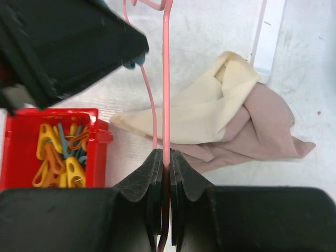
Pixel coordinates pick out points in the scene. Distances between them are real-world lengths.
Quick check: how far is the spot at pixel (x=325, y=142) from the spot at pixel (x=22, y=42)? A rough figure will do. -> 0.39 meters
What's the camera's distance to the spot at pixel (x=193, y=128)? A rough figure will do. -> 0.31 meters
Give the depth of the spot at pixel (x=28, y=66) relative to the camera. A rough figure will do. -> 0.08 meters
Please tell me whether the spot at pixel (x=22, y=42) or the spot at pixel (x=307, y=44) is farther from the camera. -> the spot at pixel (x=307, y=44)
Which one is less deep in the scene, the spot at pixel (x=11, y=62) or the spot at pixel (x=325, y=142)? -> the spot at pixel (x=11, y=62)
